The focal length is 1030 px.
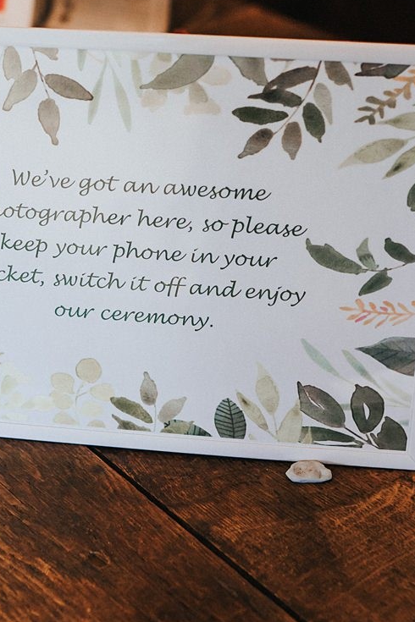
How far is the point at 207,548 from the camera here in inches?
29.5

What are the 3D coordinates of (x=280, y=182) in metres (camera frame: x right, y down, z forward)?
(0.05, -0.09, 0.75)

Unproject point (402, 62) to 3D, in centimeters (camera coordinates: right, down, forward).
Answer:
(13, -17, 72)

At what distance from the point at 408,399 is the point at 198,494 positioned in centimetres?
17

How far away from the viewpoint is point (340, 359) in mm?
776

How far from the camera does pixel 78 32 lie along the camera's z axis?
727 millimetres

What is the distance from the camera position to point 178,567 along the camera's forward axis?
2.41 ft

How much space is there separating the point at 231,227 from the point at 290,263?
5 centimetres

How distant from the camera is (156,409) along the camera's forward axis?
80cm

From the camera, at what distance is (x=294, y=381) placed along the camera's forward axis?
78cm

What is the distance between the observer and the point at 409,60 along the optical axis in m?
0.72

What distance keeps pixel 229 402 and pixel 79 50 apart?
0.29 meters

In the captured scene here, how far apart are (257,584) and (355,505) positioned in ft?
0.34

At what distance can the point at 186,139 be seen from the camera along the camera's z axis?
2.43 feet

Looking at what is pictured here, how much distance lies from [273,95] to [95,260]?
0.18 meters

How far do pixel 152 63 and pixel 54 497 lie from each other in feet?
1.08

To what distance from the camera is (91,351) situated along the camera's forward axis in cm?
79

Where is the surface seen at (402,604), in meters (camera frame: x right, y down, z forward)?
(0.13, 0.20, 0.72)
